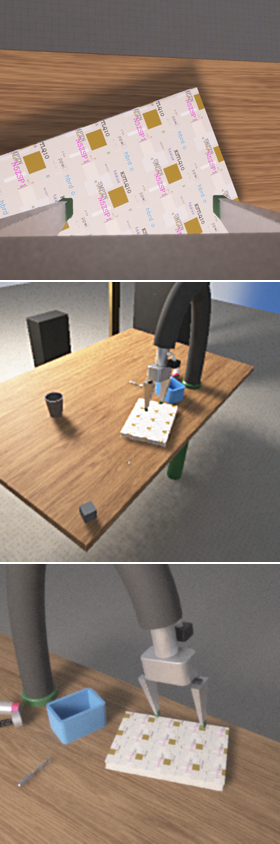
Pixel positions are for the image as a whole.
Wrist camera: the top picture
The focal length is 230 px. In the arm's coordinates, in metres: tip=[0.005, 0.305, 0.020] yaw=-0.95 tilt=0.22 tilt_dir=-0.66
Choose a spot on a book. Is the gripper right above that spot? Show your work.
Book: at (126, 172)
Where the gripper would land: (129, 190)
Gap right in the image ≈ -0.002 m
Gap up in the image ≈ 0.018 m
Image right, in the arm's axes = (cos(yaw), sin(yaw)) = (cos(-0.95), sin(-0.95)) = (0.582, -0.813)
Image up, in the arm's axes = (-sin(yaw), cos(yaw)) = (0.813, 0.582)
Move = gap right × image right + gap up × image up = -0.002 × (0.582, -0.813) + 0.018 × (0.813, 0.582) = (0.013, 0.012) m
Goal = tip + move = (0.005, 0.305) + (0.013, 0.012) = (0.018, 0.317) m
Length of the move = √(0.013² + 0.012²) = 0.018 m
Lined up (within 0.02 m)? 0.018 < 0.02, so yes
